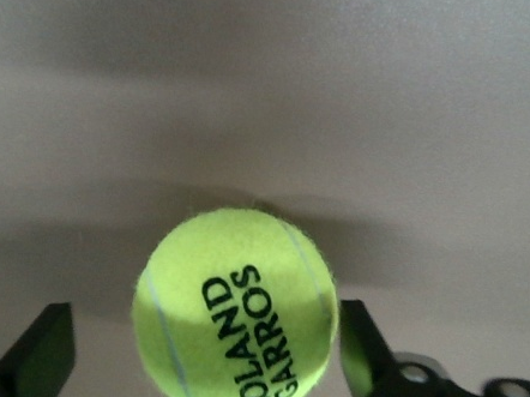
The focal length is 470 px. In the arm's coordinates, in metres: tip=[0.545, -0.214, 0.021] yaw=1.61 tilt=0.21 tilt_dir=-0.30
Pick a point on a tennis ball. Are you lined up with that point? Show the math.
Tennis ball: pixel (236, 306)
Spot straight below the gripper: (207, 318)
Offset right in the image ≈ 0.013 m
Offset up in the image ≈ 0.027 m
Image right, in the arm's axes = (cos(yaw), sin(yaw)) = (cos(1.61), sin(1.61)) = (-0.039, 0.999)
Image up, in the arm's axes = (-sin(yaw), cos(yaw)) = (-0.999, -0.039)
Move = offset right × image right + offset up × image up = 0.013 × (-0.039, 0.999) + 0.027 × (-0.999, -0.039) = (-0.027, 0.012) m
New position = tip + move = (0.545, -0.214) + (-0.027, 0.012) = (0.518, -0.202) m
Length of the move = √((-0.027)² + 0.012²) = 0.030 m
Lined up (within 0.02 m)? 0.030 ≥ 0.02, so no
